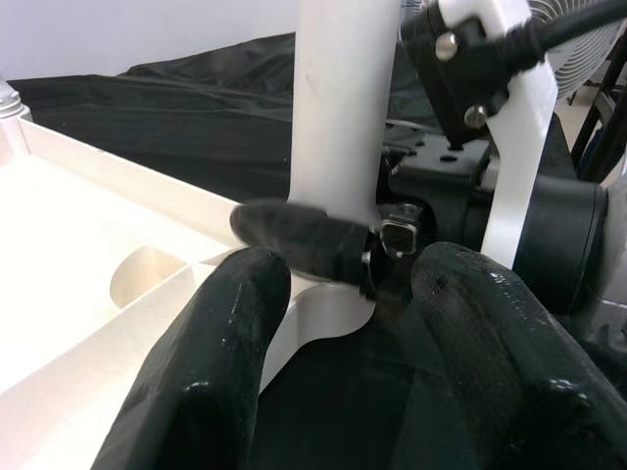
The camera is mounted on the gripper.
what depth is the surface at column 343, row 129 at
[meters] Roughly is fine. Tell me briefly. Close to 0.14 metres.
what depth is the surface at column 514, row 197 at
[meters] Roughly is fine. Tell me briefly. Close to 0.11 metres.
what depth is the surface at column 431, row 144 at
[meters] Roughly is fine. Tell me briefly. Close to 0.14 metres.
